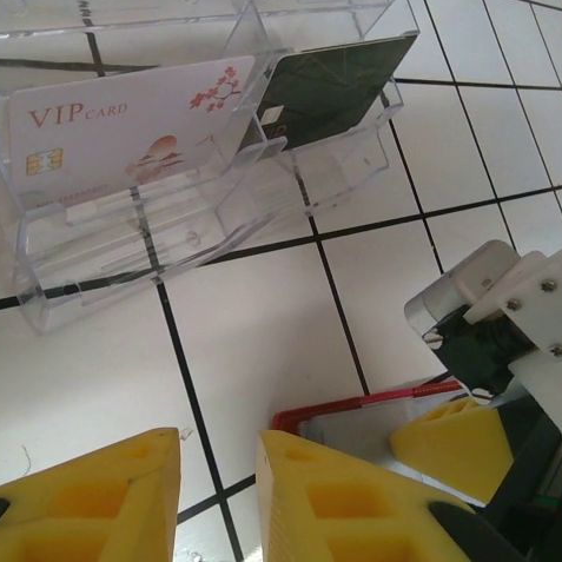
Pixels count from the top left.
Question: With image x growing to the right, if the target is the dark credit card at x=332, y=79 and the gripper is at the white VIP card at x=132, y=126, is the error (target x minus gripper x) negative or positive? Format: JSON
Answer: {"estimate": "positive"}

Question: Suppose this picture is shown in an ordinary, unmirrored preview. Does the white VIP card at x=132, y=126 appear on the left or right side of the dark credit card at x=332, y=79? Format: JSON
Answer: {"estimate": "left"}

